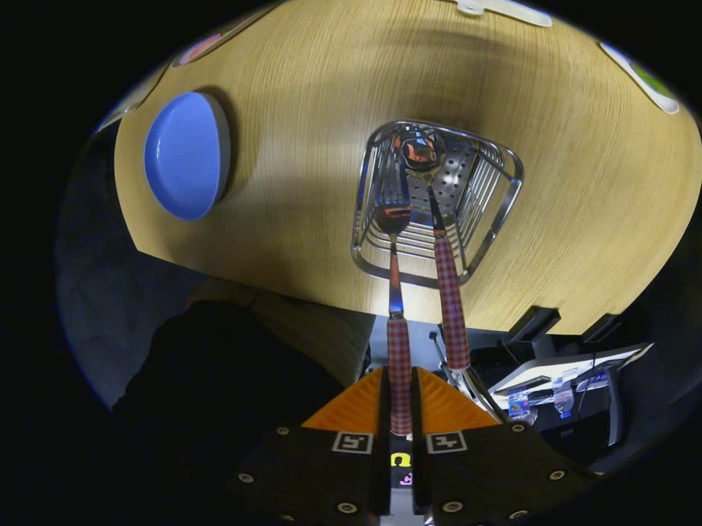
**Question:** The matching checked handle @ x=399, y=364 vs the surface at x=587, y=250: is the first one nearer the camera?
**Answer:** Yes.

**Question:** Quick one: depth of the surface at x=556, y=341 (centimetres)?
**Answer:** 56.7 centimetres.

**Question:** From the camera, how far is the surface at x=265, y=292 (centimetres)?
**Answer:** 40.6 centimetres.

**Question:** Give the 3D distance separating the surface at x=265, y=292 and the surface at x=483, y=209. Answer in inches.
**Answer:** 14.5 inches.

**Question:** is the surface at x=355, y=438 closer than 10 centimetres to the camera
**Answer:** Yes.

